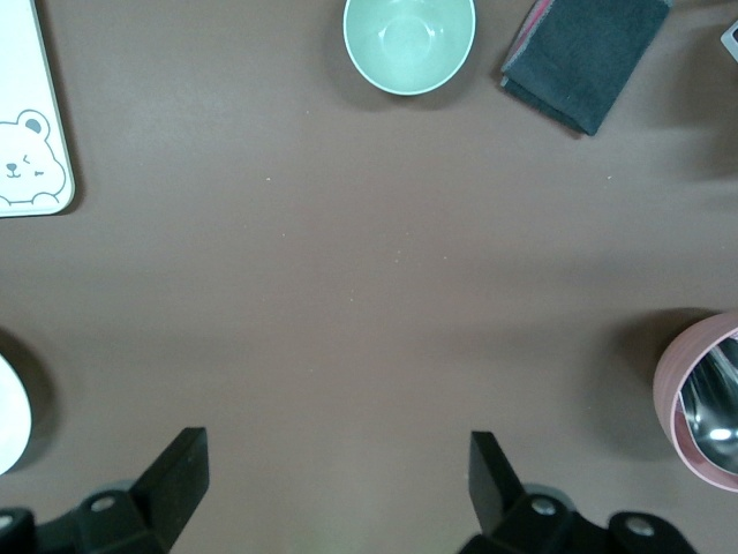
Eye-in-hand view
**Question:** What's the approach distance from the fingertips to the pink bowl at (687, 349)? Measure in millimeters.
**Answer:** Roughly 277 millimeters

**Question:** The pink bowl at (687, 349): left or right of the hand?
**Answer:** Right

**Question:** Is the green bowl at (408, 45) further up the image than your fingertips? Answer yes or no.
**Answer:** Yes

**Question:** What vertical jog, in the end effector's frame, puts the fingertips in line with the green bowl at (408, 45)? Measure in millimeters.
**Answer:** Up by 259 millimeters

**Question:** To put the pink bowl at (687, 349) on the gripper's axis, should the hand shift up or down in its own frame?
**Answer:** Down

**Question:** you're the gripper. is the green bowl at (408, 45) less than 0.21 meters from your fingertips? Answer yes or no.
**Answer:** No

